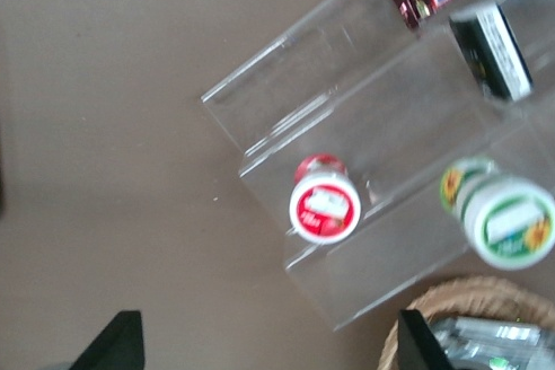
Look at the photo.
If the image is turned a quarter turn counterclockwise, does the red-lidded bottle at (x=324, y=200) end up lower or higher than the green gum?
(A) higher
(B) lower
(B) lower
If you extend the line from the green gum through the red-lidded bottle at (x=324, y=200) beyond the red-lidded bottle at (x=324, y=200), does it keep heading left or right horizontally?
(A) right
(B) left
(B) left
